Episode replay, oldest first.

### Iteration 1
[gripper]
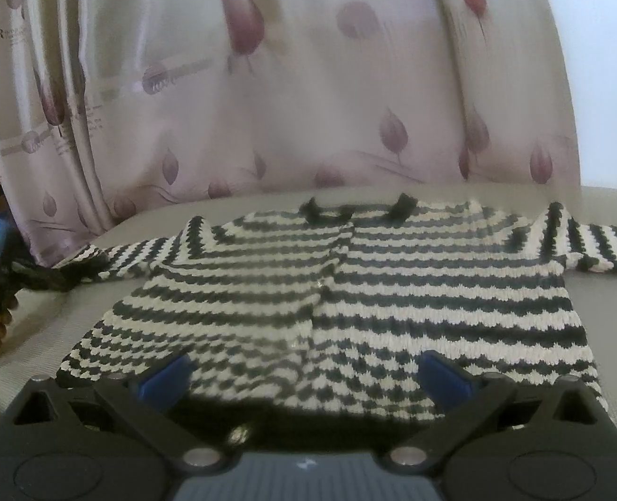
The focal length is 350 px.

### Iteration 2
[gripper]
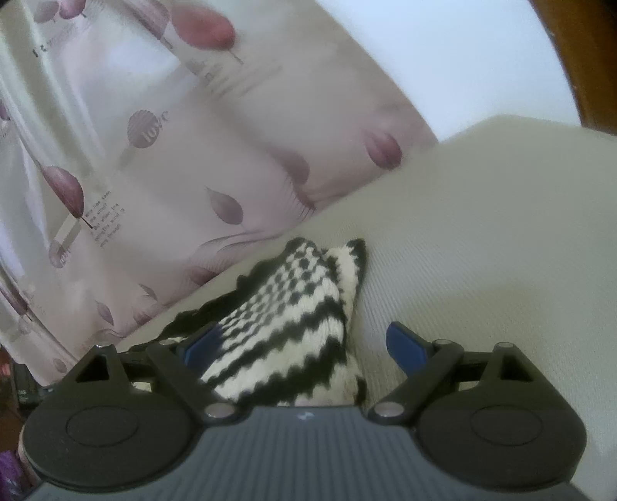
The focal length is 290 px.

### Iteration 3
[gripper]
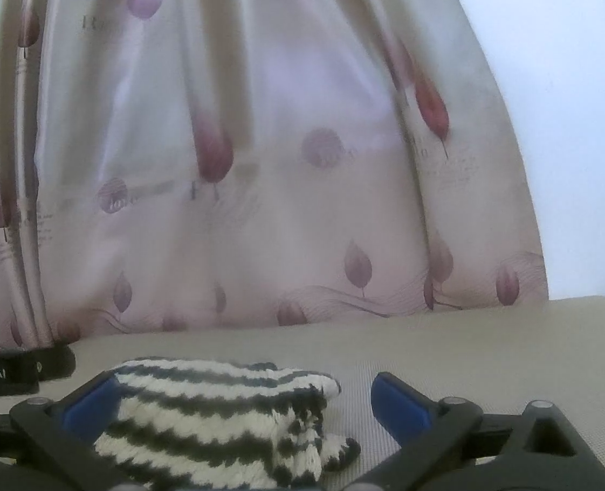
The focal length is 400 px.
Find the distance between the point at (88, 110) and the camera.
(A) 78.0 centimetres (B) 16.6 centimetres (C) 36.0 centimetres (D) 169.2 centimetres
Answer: A
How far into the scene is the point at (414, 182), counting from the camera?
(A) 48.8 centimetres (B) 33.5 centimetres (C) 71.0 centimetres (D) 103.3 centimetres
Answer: C
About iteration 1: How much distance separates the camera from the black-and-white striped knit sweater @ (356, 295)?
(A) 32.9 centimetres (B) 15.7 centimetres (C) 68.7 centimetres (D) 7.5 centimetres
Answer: A
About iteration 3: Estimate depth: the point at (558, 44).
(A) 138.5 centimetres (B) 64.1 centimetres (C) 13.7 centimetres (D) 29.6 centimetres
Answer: B
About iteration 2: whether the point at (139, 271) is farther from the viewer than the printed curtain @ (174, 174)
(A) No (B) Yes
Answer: B
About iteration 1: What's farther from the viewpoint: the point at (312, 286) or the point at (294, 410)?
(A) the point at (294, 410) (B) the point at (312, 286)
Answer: B
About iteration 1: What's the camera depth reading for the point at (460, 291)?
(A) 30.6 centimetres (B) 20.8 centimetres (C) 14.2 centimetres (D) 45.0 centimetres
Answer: A
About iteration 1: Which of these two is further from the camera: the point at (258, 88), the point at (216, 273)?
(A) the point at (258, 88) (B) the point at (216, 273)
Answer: A
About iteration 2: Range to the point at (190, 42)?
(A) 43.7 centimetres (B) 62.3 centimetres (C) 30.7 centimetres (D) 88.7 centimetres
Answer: C
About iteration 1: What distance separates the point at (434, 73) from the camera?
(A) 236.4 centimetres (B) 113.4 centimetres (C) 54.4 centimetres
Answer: C
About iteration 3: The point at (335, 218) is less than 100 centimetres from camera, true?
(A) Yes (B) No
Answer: A
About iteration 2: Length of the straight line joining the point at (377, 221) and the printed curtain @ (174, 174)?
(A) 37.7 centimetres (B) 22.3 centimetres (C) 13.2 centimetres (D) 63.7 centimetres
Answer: A
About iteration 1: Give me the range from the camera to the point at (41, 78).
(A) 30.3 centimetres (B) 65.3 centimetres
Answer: B
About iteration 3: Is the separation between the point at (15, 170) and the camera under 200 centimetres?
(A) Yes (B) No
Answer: A
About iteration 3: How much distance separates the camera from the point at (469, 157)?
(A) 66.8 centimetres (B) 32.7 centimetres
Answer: A
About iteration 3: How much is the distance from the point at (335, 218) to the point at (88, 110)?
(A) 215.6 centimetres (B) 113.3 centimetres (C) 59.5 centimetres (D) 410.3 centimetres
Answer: C
